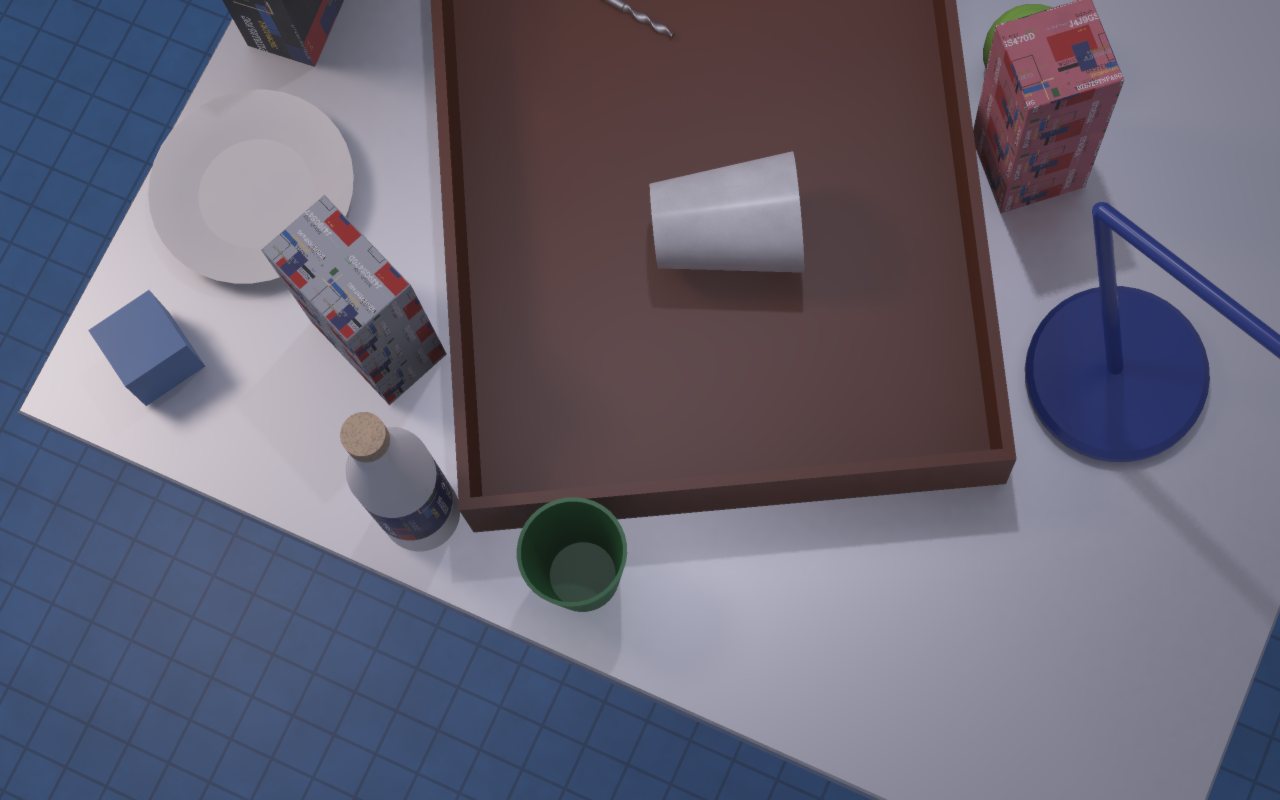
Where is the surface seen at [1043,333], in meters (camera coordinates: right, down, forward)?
(0.303, -0.050, 1.593)

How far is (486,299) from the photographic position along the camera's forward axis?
5.397ft

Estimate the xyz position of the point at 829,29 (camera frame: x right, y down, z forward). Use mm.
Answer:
(151, -295, 1688)

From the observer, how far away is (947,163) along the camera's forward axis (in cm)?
165.1

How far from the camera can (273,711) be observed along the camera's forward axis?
2.392m

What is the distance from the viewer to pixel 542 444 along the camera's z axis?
1.610m

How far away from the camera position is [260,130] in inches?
66.62

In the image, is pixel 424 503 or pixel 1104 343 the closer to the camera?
pixel 424 503

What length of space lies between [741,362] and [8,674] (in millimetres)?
1185

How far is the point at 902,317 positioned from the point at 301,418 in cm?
46.7

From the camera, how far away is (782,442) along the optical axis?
1.598m

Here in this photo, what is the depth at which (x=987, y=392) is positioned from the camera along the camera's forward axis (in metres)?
1.572

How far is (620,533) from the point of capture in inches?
59.06

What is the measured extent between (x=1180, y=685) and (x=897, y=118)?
485 mm

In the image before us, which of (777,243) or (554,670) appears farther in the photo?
(554,670)

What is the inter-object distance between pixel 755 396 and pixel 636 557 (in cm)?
15.2

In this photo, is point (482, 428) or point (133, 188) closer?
point (482, 428)
